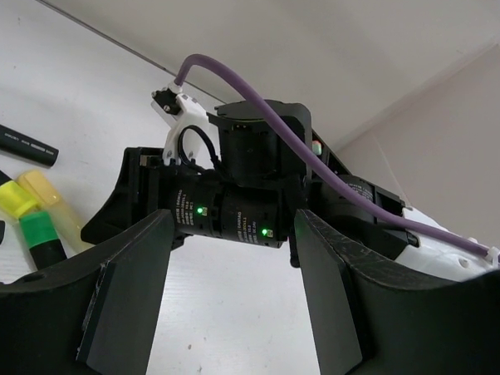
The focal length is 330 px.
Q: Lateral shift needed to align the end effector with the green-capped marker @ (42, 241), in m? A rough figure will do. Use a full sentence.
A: The sideways correction needed to align the end effector with the green-capped marker @ (42, 241) is 0.18 metres left.
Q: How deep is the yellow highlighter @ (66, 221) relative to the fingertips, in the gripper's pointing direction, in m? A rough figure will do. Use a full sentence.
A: Ignoring sideways offset, the yellow highlighter @ (66, 221) is ahead of the fingertips along the gripper's axis by 0.10 metres.
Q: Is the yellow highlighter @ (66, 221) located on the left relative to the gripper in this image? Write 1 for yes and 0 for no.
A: 1
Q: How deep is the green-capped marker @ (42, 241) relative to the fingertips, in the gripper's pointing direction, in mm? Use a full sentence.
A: Projected onto the approach axis, the distance from the fingertips to the green-capped marker @ (42, 241) comes to 64 millimetres.
